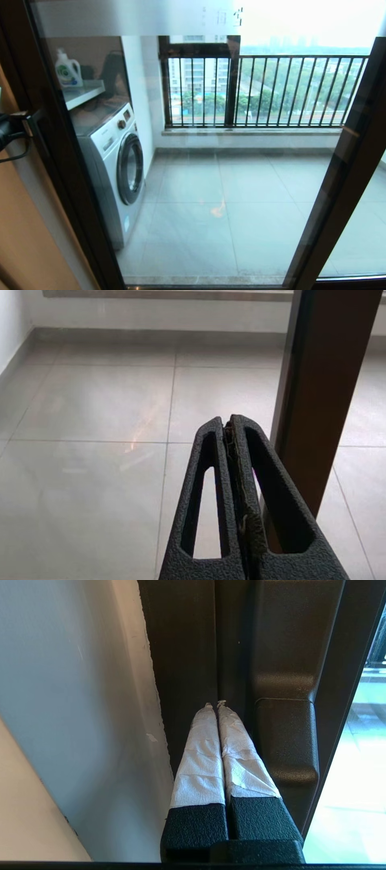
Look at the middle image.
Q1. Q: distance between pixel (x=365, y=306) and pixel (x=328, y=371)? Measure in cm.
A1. Roughly 9.4 centimetres.

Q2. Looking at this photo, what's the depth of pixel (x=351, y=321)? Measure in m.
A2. Maybe 0.529 metres.

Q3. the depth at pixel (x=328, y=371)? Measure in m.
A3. The depth is 0.570 metres.

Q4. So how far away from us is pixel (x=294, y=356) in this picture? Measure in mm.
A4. I'd say 575 millimetres.

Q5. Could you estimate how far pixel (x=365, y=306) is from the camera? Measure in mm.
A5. The depth is 516 millimetres.

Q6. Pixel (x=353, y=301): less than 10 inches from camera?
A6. no

